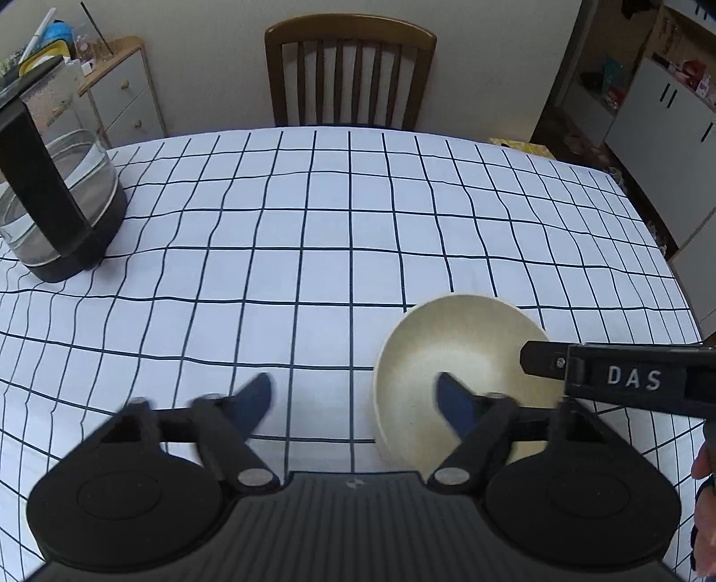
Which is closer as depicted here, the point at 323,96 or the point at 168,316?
the point at 168,316

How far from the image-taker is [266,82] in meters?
0.816

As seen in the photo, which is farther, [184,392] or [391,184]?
[391,184]

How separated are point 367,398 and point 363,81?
0.940 metres

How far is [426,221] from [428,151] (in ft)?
0.377

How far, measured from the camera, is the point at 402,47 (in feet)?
2.374

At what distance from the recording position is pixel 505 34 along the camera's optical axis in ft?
2.182

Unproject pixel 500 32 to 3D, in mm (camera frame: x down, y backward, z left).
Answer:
(-763, -663, -424)

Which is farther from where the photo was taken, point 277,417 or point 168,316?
point 168,316

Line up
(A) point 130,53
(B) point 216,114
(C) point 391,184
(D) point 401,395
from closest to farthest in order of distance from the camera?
(D) point 401,395 < (C) point 391,184 < (A) point 130,53 < (B) point 216,114

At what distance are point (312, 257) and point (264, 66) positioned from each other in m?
0.847

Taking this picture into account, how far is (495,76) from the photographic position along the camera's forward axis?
0.799 meters

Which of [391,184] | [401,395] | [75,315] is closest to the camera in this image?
[401,395]

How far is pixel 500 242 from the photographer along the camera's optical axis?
0.278 metres

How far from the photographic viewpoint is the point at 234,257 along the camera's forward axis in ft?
0.822

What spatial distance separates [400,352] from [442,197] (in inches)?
7.17

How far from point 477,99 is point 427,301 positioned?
1012mm

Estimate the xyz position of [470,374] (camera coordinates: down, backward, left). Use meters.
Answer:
(0.048, -0.199, -0.074)

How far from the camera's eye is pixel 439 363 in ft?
0.648

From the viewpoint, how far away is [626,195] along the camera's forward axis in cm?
159.0

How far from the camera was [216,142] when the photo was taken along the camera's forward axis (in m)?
0.332

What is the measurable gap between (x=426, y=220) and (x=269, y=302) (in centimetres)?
15.2

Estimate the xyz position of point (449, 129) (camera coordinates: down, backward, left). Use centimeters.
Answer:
(-56.4, -98.8, -32.0)
